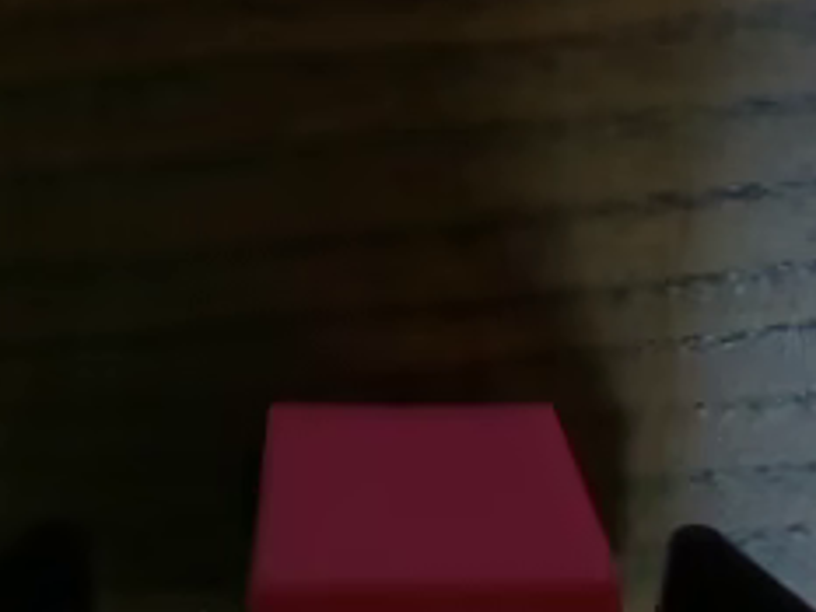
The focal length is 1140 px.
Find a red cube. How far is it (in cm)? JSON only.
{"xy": [436, 585], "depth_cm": 7.5}
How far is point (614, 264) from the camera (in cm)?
9.9
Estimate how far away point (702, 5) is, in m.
0.094
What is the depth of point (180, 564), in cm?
10.5
